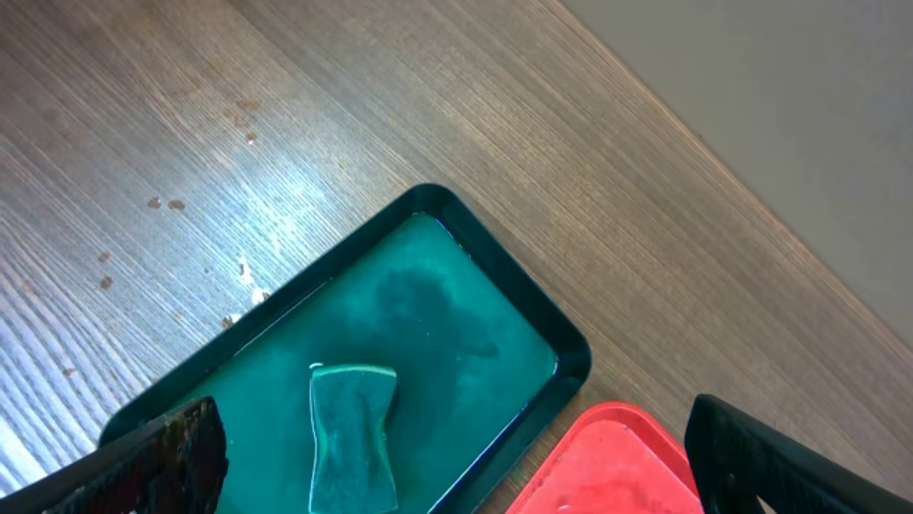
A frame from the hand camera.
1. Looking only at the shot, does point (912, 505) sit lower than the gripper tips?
Yes.
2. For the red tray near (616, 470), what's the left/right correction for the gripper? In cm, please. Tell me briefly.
Looks like 12.2 centimeters right.
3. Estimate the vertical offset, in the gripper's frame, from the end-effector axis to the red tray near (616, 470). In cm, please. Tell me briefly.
It's 22.9 centimeters down.
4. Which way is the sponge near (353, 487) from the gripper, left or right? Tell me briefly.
I'm going with left.
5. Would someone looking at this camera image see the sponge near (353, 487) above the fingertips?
No.
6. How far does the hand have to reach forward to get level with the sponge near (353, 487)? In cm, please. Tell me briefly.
13.4 centimeters from the fingertips.
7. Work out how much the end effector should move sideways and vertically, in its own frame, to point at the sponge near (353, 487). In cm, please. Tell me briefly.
The gripper should go 6.8 centimeters left and 19.5 centimeters down.
